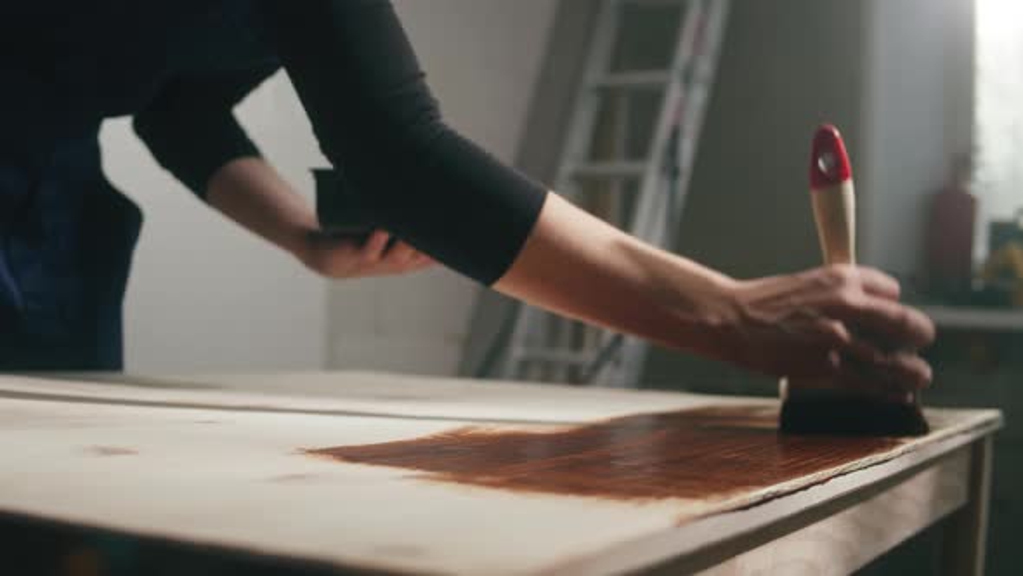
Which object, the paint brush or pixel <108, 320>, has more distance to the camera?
pixel <108, 320>
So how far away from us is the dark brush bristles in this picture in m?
1.05
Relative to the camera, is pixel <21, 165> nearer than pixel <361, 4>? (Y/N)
N
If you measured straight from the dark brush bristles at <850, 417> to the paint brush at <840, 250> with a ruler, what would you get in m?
0.12
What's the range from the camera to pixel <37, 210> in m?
1.44
